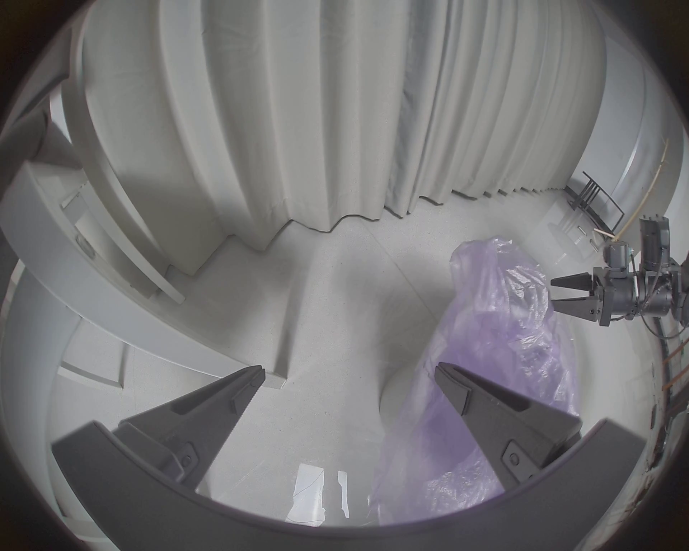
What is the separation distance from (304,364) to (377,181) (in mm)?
501

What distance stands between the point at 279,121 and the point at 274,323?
1.532 ft

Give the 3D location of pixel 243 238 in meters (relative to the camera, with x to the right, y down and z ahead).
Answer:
(-0.295, -0.112, 0.487)

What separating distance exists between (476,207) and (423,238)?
45.2cm

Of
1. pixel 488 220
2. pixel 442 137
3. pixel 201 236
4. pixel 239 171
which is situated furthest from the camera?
pixel 488 220

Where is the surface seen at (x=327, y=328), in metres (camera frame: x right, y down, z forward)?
(-0.039, 0.115, 0.400)

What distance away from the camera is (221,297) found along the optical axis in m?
0.428

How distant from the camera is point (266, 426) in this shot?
0.902 ft

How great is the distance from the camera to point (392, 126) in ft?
1.176

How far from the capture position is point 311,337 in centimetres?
38.7

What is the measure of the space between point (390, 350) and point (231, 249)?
21.13 inches

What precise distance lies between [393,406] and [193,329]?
0.489 meters

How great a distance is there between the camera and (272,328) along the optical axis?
0.393 meters

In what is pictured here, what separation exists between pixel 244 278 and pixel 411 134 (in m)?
0.586

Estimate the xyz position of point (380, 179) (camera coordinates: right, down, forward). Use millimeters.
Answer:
(101, -274, 482)

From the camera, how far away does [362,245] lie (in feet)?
1.810

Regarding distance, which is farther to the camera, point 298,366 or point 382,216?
point 382,216

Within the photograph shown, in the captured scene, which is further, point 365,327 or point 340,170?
point 340,170

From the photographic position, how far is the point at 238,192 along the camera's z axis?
1.146 feet

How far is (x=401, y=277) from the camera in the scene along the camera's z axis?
48.9 centimetres

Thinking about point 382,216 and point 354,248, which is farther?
point 382,216

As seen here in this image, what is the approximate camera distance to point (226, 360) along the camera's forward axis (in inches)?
5.85

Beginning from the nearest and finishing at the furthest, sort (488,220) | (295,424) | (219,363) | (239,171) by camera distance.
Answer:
1. (219,363)
2. (295,424)
3. (239,171)
4. (488,220)
